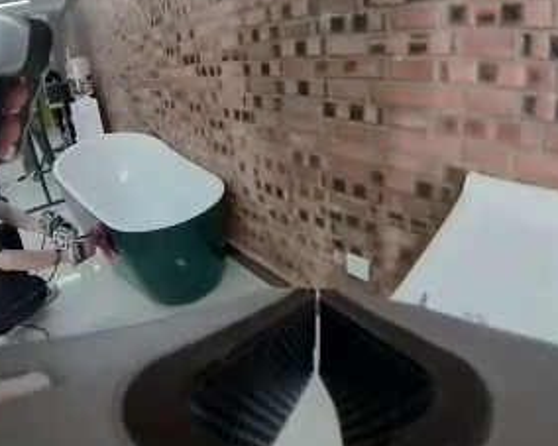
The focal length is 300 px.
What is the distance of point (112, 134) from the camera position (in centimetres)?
186.5

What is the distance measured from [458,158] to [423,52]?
0.861 feet

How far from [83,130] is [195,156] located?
212.0 centimetres

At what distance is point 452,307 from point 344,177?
0.579 metres

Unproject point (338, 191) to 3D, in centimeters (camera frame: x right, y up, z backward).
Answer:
(19.2, 9.7, -93.9)

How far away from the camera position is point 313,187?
1.018 metres

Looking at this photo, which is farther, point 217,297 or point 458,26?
point 217,297

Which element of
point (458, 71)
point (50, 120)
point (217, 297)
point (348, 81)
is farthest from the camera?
point (50, 120)

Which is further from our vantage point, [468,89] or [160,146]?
[160,146]

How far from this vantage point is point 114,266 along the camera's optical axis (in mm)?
1616

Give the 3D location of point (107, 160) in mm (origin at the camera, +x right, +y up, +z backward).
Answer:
(-1108, 350, -1765)

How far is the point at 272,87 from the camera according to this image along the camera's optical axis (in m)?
0.940

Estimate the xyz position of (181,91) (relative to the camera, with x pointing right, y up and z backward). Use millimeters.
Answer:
(-537, 673, -1442)

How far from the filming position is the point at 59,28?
4.006 m

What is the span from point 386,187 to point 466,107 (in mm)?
323

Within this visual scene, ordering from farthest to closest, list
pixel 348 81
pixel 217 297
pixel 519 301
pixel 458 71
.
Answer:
pixel 217 297
pixel 348 81
pixel 458 71
pixel 519 301

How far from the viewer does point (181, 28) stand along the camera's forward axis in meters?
1.202

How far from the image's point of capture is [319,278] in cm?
125.3

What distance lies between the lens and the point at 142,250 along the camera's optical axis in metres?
1.213

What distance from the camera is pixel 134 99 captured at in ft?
6.871

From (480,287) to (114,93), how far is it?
3.149 metres

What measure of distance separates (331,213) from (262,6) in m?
0.743

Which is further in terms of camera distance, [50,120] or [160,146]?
[50,120]
